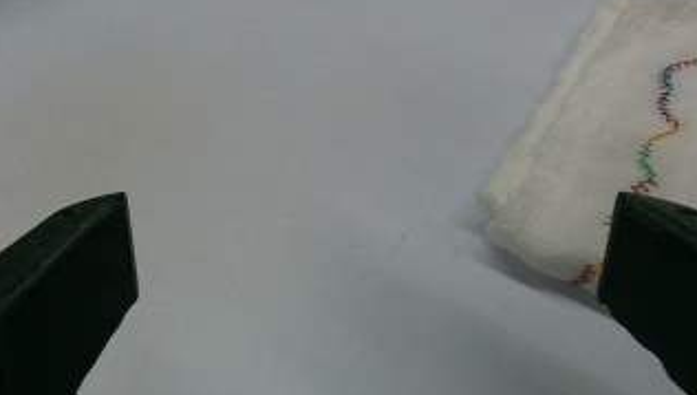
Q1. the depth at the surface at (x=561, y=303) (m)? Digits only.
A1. 0.141

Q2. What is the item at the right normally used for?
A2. It looks like a cloth, which is normally used for wiping or drying things.

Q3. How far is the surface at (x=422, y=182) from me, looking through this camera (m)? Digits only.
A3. 0.177

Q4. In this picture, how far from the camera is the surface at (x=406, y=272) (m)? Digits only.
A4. 0.156

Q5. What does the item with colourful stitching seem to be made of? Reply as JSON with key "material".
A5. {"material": "fabric"}

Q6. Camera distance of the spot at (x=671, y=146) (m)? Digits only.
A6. 0.165

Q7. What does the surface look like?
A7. Plain, smooth, pale grey-white

